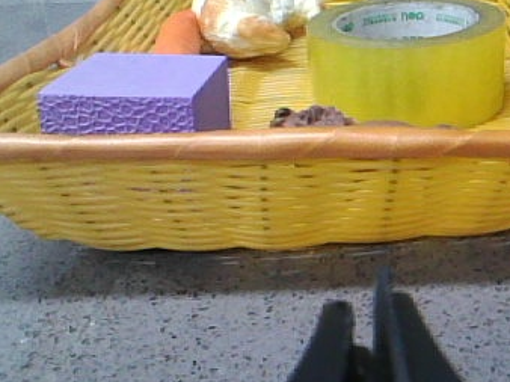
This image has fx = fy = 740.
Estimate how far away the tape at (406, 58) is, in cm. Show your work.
Actual size ≈ 10.5 cm
Edge pixels: (307, 53), (504, 65)
Size in the image = √((504 − 307)² + (65 − 53)²) = 197 px
Distance from the camera = focal length × actual size ÷ size in the image = 740 × 10.5 ÷ 197 = 39.4 cm
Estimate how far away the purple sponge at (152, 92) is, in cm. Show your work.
Actual size ≈ 7.7 cm
Edge pixels: (38, 95), (228, 91)
Size in the image = √((228 − 38)² + (95 − 91)²) = 190 px
Distance from the camera = focal length × actual size ÷ size in the image = 740 × 7.7 ÷ 190 = 30.0 cm
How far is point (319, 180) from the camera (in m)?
0.259
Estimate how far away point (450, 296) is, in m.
0.272
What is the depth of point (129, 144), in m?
0.244
